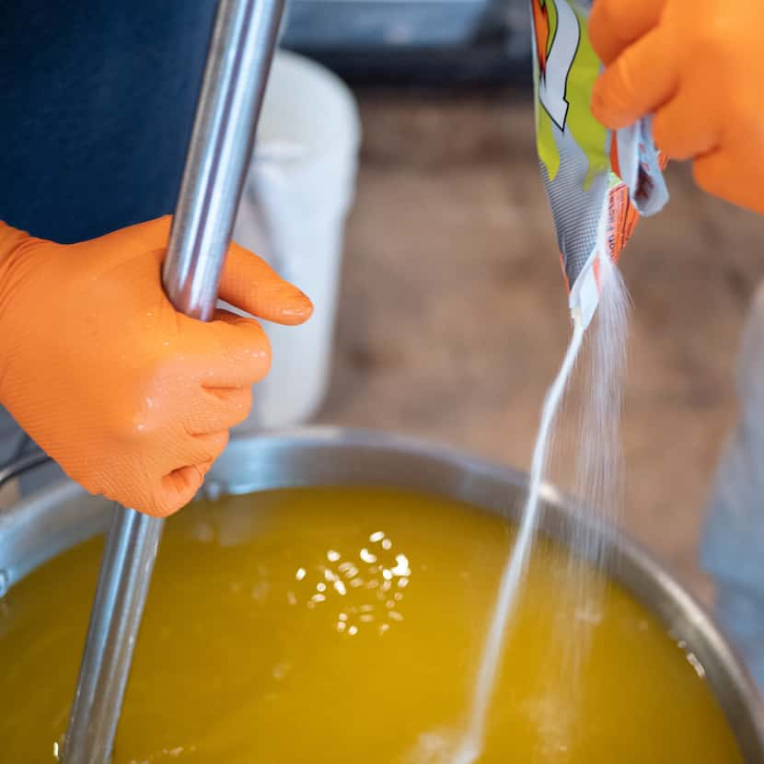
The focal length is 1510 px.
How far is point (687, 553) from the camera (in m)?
1.631
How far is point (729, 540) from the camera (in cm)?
127.9
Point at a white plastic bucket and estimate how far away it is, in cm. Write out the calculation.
Position in the image: (300, 225)
Edge pixels: (286, 424), (308, 60)
Size in the image = √((308 − 286)² + (424 − 60)²) = 365 px
Real size ≈ 37.0 cm
Distance = focal length × real size ÷ size in the image = 1510 × 37.0 ÷ 365 = 153.1 cm
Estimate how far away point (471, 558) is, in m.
1.114
